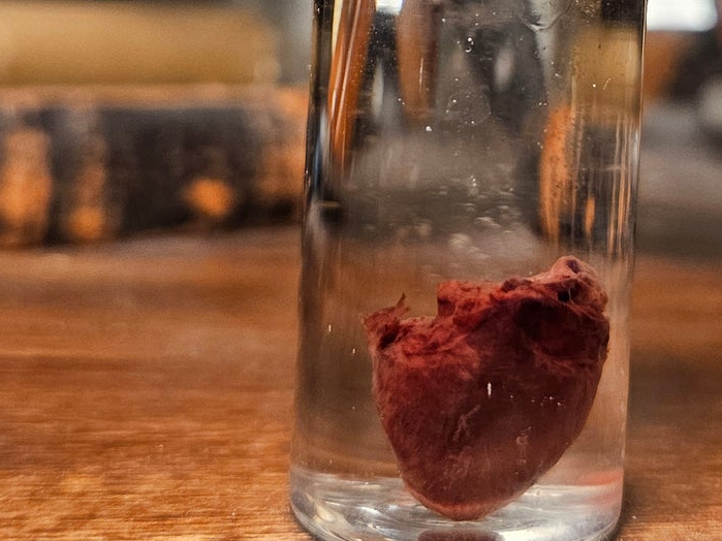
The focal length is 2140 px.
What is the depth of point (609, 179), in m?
0.144
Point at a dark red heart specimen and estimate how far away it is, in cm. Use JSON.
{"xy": [489, 383], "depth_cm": 12.9}
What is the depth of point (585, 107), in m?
0.143
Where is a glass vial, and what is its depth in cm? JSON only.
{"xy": [477, 132], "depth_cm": 14.4}
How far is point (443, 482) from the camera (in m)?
0.130
